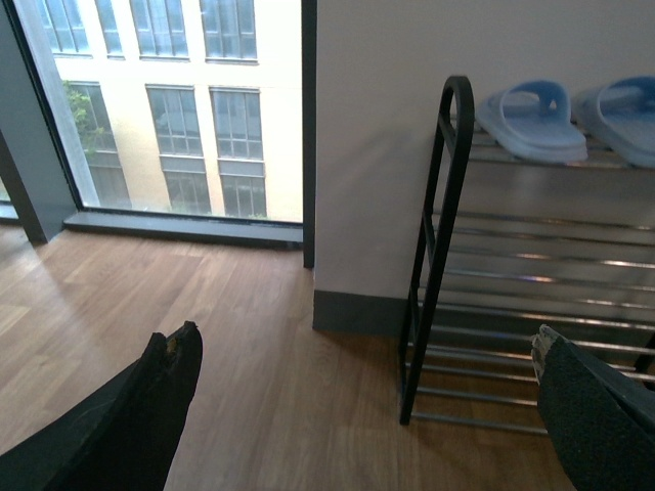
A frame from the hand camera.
distance from camera to pixel (x=461, y=473)? Tell me briefly.
=> 0.602 metres from the camera.
What distance separates pixel (x=205, y=88) from pixel (x=461, y=473)? Tell me briefly.
=> I get 0.991 metres.
Pixel (x=226, y=235) — depth? Tell me briefly.
=> Roughly 1.159 metres.
For this image, is pixel (x=443, y=386) less than 0.4 metres away from the camera? Yes or no?
=> no
Between pixel (x=432, y=206) and pixel (x=205, y=88), which is further from where the shot was taken? Tell me briefly.
=> Pixel (x=205, y=88), it's more distant.
